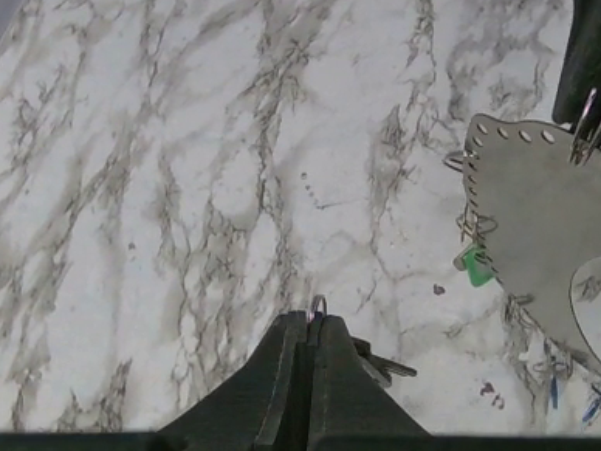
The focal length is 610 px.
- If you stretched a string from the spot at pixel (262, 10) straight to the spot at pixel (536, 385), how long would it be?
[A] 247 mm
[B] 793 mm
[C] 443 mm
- [C] 443 mm
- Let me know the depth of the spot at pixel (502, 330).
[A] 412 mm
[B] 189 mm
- [A] 412 mm
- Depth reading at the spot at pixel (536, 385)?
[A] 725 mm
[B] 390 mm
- [B] 390 mm
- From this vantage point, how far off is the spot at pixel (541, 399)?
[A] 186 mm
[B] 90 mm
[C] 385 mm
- [C] 385 mm
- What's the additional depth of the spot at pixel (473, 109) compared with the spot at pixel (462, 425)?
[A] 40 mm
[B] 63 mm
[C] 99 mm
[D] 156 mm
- [C] 99 mm
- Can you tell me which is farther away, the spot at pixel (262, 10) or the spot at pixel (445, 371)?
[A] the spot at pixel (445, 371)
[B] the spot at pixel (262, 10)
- [B] the spot at pixel (262, 10)
